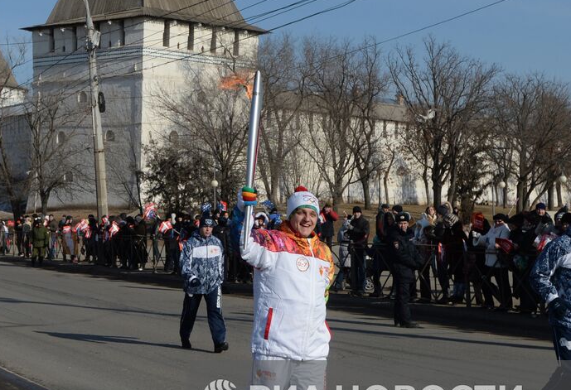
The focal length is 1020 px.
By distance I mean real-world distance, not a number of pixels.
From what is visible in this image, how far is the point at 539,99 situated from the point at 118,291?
49.8 m

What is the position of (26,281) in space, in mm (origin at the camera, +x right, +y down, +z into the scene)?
(-7242, 2429, 28124)

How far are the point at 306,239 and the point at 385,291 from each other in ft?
54.1

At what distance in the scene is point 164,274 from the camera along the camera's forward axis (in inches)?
1150

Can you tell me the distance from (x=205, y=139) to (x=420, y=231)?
3632 centimetres

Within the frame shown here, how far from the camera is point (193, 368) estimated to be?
37.6 feet

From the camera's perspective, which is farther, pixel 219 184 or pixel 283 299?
pixel 219 184

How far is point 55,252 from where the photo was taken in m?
45.8

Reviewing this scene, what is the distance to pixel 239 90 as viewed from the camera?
59.5 meters

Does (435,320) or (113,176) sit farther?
(113,176)

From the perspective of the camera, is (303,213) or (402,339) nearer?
(303,213)

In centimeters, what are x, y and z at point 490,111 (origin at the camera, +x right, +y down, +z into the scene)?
(1282, -531, 6543)

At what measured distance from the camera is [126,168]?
238 ft

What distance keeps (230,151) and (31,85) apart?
18661mm

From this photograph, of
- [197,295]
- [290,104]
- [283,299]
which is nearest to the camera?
[283,299]

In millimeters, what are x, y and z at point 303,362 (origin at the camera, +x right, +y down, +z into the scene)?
(98, 945, 5837)

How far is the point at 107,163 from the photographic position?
74.9 meters

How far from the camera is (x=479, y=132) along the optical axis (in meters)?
63.1

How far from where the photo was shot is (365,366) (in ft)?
37.9

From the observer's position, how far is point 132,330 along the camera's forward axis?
15.4 metres

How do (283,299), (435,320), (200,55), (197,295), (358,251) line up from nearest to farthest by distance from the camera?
(283,299), (197,295), (435,320), (358,251), (200,55)

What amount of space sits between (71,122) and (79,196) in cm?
600

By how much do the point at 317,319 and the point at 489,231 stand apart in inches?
546
